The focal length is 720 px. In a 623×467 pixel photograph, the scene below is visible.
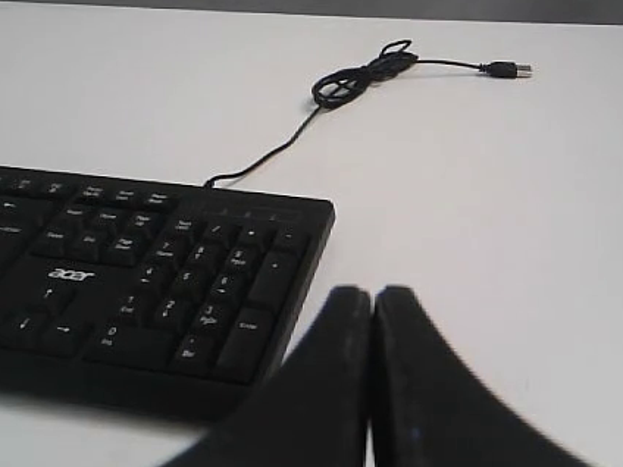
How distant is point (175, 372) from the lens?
311mm

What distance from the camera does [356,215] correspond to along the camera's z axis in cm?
41.2

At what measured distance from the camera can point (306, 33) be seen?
2.038ft

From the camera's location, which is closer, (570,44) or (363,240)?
(363,240)

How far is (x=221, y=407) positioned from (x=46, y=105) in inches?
13.01

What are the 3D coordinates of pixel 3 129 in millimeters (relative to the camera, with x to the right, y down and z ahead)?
(-211, -72, 513)

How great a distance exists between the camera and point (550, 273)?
14.30 inches

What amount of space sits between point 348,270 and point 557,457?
30.7cm

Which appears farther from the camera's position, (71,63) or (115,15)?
(115,15)

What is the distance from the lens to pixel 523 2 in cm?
93.7

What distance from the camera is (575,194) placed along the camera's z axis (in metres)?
0.413

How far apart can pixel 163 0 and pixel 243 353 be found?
859 mm

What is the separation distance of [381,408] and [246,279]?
25.3 centimetres

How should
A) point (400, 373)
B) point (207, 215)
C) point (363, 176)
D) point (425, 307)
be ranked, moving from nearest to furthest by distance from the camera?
point (400, 373) → point (425, 307) → point (207, 215) → point (363, 176)

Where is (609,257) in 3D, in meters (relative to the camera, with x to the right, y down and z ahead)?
(0.154, 0.013, 0.370)

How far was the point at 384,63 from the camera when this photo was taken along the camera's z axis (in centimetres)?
54.8

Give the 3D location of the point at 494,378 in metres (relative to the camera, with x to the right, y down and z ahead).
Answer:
(0.079, 0.062, 0.315)

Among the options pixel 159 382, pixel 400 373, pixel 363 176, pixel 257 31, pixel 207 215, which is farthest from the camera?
pixel 257 31

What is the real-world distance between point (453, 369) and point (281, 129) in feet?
1.364

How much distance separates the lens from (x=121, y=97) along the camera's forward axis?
1.780 feet

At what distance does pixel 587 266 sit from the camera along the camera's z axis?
1.198ft

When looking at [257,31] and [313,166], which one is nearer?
[313,166]

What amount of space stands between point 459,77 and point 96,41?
314 mm
